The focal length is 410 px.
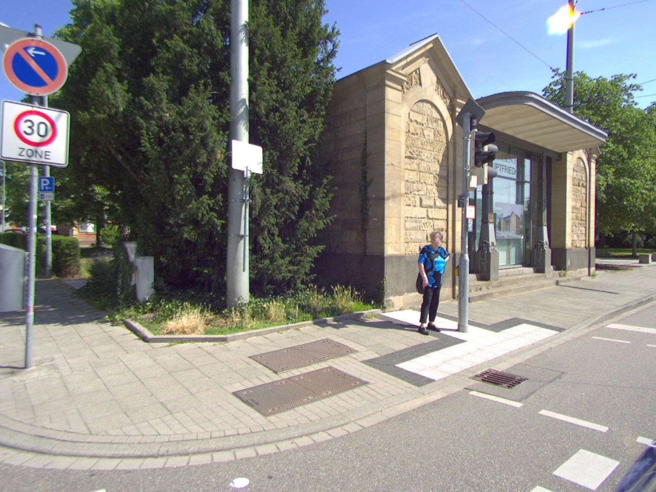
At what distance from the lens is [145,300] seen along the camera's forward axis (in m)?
6.46

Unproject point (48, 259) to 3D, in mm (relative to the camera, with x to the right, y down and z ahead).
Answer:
(-7710, 355, 11434)

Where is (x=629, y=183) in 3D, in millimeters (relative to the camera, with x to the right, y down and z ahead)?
(13141, -2623, 17816)

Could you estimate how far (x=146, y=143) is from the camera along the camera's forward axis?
5767 mm

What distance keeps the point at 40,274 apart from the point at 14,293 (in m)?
3.02

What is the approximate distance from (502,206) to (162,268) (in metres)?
9.39

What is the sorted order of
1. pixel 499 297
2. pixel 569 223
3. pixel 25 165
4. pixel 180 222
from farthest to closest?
pixel 569 223 → pixel 499 297 → pixel 25 165 → pixel 180 222

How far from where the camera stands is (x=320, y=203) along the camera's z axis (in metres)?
8.23

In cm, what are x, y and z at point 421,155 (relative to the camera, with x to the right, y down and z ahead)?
(194, -180, 847)

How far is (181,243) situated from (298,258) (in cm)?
243

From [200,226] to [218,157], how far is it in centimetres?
106

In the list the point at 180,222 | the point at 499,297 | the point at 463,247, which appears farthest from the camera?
the point at 463,247

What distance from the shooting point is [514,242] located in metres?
12.7

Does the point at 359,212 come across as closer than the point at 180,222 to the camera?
No

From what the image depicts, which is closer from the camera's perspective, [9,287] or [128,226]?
[128,226]

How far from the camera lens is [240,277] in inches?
275

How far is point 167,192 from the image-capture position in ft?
21.2

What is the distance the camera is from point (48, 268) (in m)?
11.4

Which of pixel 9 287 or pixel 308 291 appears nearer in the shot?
pixel 308 291

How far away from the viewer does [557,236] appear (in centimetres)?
1328

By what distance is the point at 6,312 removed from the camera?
6857 mm

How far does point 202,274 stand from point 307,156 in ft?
11.5

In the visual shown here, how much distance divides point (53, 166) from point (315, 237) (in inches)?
191
